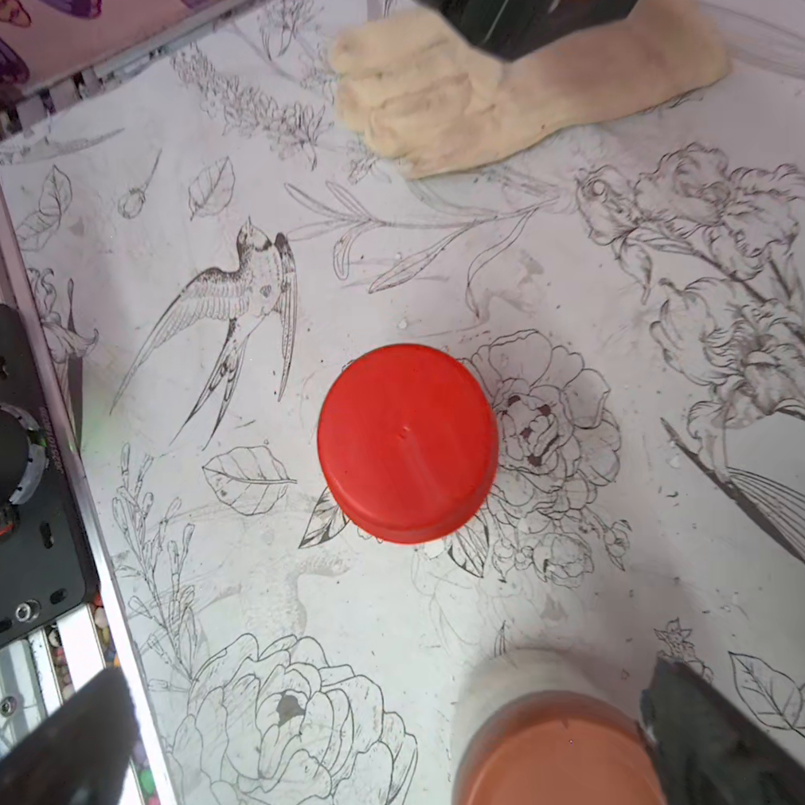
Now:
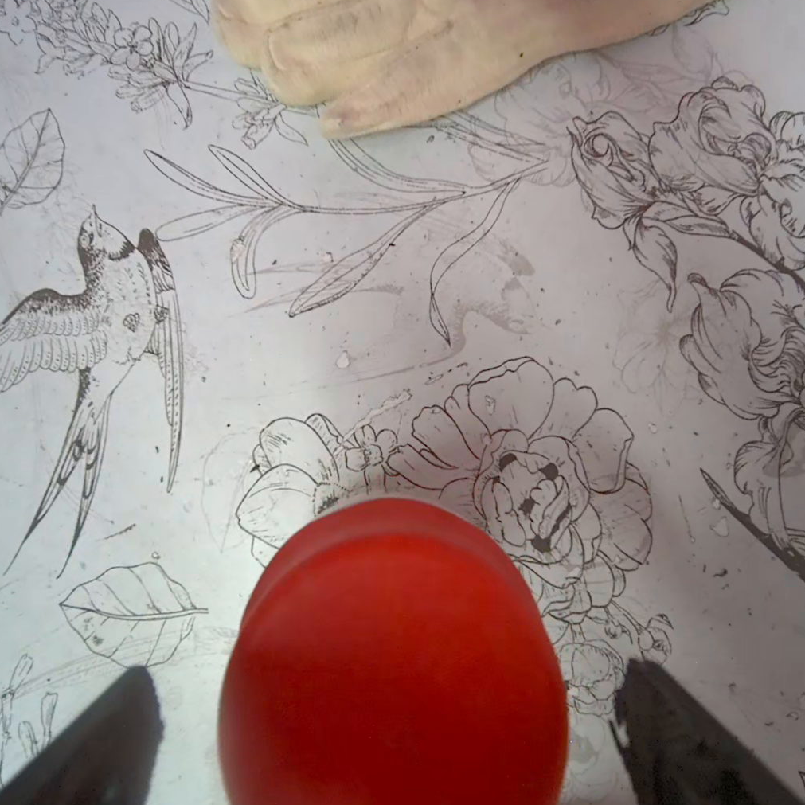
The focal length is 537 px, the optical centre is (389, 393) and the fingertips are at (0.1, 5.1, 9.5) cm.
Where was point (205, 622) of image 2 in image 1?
[294, 489]
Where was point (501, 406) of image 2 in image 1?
[512, 362]
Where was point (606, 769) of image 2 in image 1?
[574, 628]
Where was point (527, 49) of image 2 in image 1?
[547, 122]
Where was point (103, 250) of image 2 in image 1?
[252, 244]
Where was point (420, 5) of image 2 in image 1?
[474, 94]
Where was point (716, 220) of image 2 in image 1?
[684, 242]
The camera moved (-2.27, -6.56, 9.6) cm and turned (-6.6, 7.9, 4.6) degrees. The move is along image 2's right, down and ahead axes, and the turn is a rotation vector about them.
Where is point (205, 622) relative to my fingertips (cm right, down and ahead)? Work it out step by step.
Match in image 1: (294, 489)
Lens distortion: small
Corrected for the turn = (294, 489) rotated by (6.6, -7.9, -4.6) degrees = (223, 439)
Disparity in y = 439 − 622 = -183 px
Pixels from centre = 439 − 393 = 46 px
Depth = (focal length × move down − pixels from centre × move ahead) / disparity = (537 × (-6.56) − 46 × 9.6) / (-183) = (-3522.72 − 441.6) / (-183) = -3964.32 / (-183) = 21.7 cm
Right of the camera ≈ -7.4 cm
Down from the camera ≈ 8.6 cm
From the fingertips = (right, down, depth) − fingertips = (-7.4, 8.6, 21.7) − (0.1, 5.1, 9.5) = (-7.5, 3.5, 12.2) cm
Between the fingers? no
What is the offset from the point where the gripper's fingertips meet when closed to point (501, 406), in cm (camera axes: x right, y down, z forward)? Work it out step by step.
Match in image 1: (512, 362)
Lens distortion: small
Corrected for the turn = (512, 362) rotated by (6.6, -7.9, -4.6) degrees = (432, 294)
Disparity in y = 294 − 406 = -112 px
Pixels from centre = 294 − 393 = -99 px
Depth = (focal length × move down − pixels from centre × move ahead) / disparity = (537 × (-6.56) − (-99) × 9.6) / (-112) = (-3522.72 − (-950.4)) / (-112) = -2572.32 / (-112) = 23.0 cm
Right of the camera = (x − centre x) × depth / focal length = (501 − 389) × 23.0 / 537 = 4.8 cm
Down from the camera = (y − centre y) × depth / focal length = (406 − 393) × 23.0 / 537 = 0.6 cm
From the fingertips = (right, down, depth) − fingertips = (4.8, 0.6, 23.0) − (0.1, 5.1, 9.5) = (4.7, -4.5, 13.5) cm
Between the fingers? no
